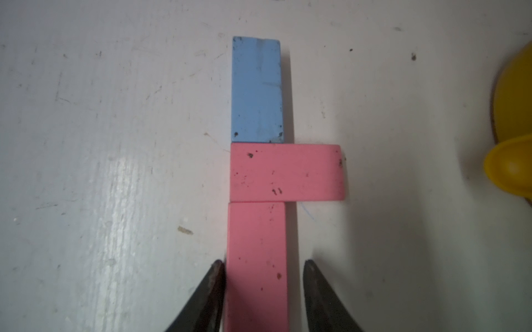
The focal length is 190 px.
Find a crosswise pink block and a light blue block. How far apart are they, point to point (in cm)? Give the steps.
Crosswise pink block: pixel (286, 173), depth ≈ 9.4 cm
Light blue block: pixel (256, 89), depth ≈ 10.1 cm
Offset across the image ≈ 4.5 cm
Depth offset = 10.1 - 9.4 = 0.7 cm
Total distance = √(offset across the image² + depth offset²) = √(4.5² + 0.7²) = 4.6 cm
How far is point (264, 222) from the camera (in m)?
0.09
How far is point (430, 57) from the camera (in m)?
0.14
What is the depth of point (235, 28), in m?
0.12
